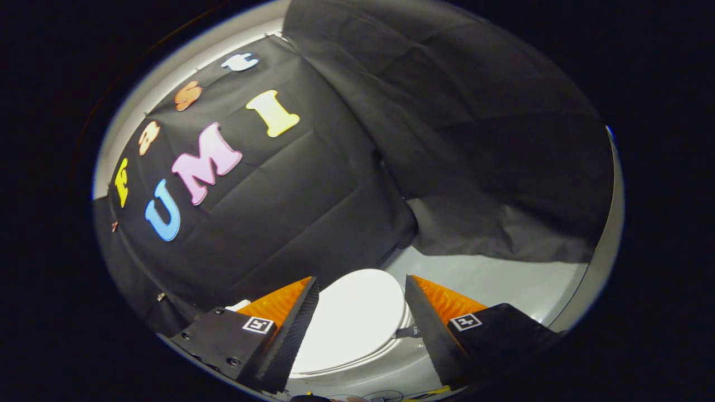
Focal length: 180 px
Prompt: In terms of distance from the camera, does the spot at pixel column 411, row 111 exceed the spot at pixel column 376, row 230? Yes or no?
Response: no

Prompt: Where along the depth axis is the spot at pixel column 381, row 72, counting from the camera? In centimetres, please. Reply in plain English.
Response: Approximately 52.1cm.

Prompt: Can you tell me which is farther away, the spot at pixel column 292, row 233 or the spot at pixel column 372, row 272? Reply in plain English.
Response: The spot at pixel column 292, row 233 is deeper.

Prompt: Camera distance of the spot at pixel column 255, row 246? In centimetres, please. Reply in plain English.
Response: Looks like 72.3cm.

